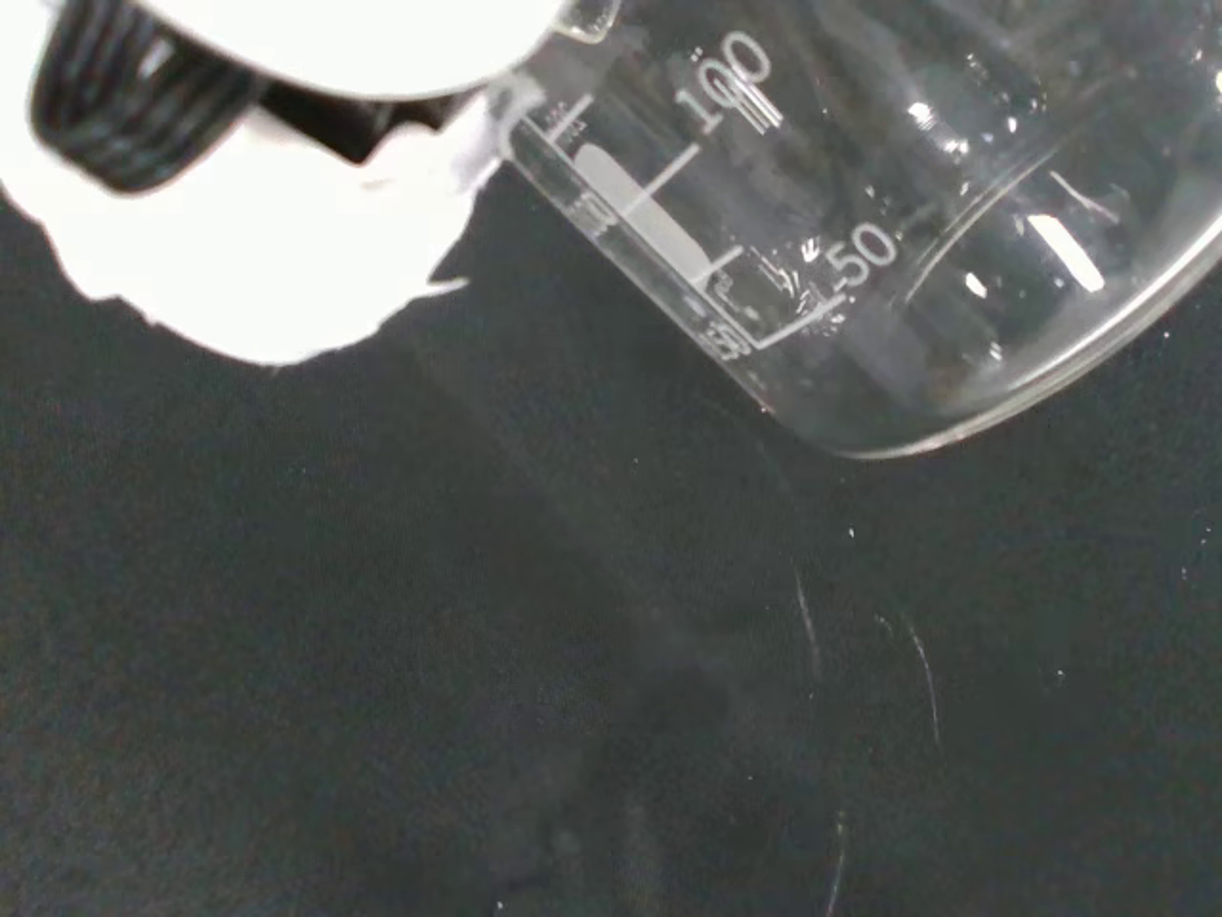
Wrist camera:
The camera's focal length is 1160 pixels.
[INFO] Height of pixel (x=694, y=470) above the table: 0 centimetres
